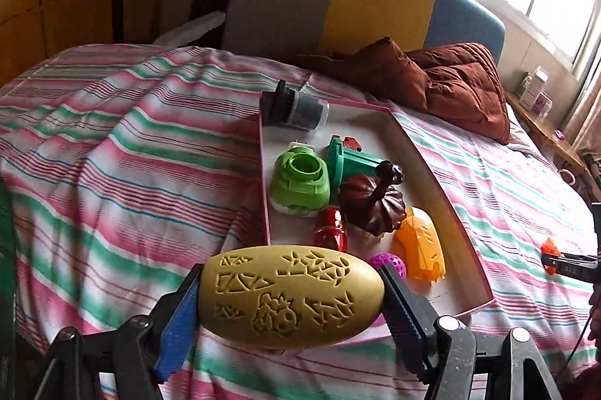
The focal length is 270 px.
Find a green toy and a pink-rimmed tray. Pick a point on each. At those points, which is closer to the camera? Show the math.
Green toy: pixel (300, 179), depth ≈ 22.1 cm
Pink-rimmed tray: pixel (446, 207), depth ≈ 25.4 cm
Depths: 22.1 < 25.4
Closer: green toy
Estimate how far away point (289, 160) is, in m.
0.226
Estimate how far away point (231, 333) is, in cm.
8.7
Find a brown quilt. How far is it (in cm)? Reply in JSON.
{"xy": [428, 80], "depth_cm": 48.0}
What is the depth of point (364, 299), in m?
0.086
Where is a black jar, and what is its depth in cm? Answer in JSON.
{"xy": [302, 109], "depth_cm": 30.4}
